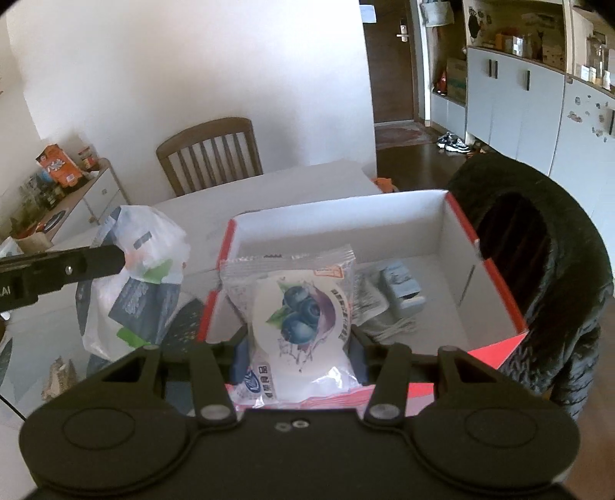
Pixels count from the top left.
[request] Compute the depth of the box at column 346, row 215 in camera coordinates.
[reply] approx. 35 cm
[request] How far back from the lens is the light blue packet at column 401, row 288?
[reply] approx. 31 cm
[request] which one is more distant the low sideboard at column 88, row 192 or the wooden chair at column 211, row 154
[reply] the wooden chair
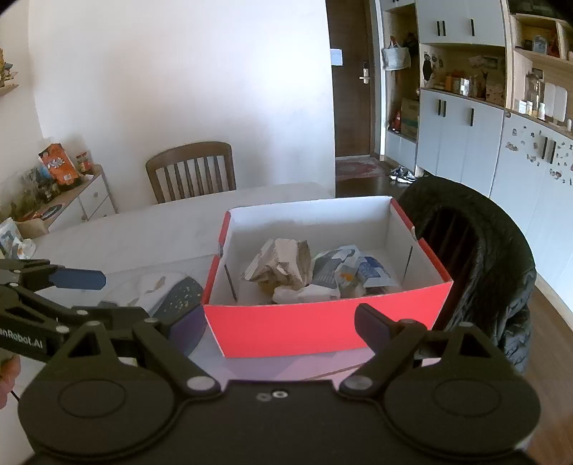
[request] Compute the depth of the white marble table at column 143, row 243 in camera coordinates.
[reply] approx. 58 cm
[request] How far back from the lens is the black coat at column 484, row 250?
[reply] approx. 47 cm
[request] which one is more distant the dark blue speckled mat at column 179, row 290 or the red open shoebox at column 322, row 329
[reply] the dark blue speckled mat
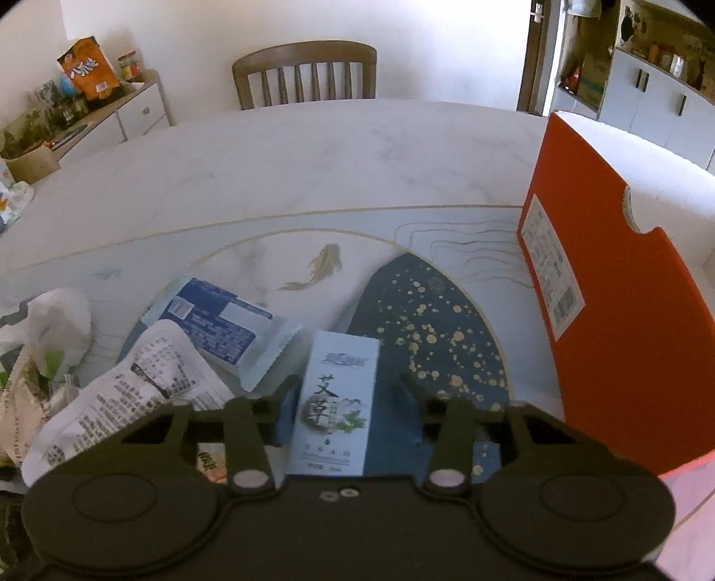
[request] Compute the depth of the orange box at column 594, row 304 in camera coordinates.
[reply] approx. 14 cm
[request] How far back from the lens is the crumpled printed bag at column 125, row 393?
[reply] approx. 11 cm
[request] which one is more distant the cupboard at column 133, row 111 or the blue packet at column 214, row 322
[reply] the cupboard
